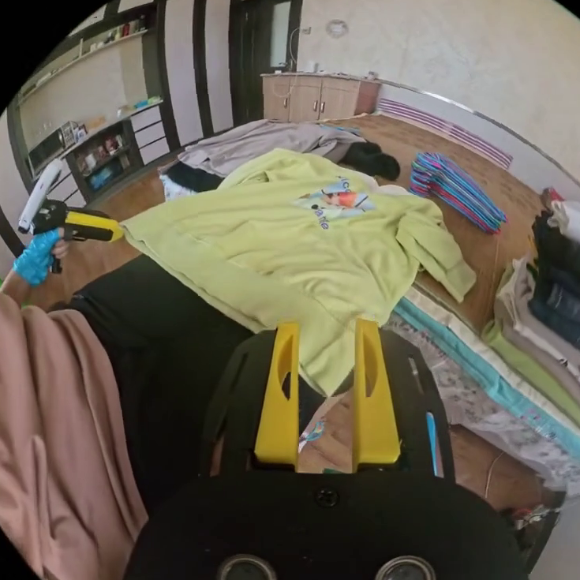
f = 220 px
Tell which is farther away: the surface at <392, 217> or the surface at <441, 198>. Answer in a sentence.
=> Comparing the surface at <441, 198> and the surface at <392, 217>, the more distant object is the surface at <441, 198>.
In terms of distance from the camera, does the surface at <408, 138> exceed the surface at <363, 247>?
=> yes
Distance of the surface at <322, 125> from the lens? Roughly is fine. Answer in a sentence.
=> The distance between the camera and the surface at <322, 125> comes out to 128 centimeters.
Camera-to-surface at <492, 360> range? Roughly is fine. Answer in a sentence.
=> Relative to the camera, the surface at <492, 360> sits at a depth of 37 centimeters.
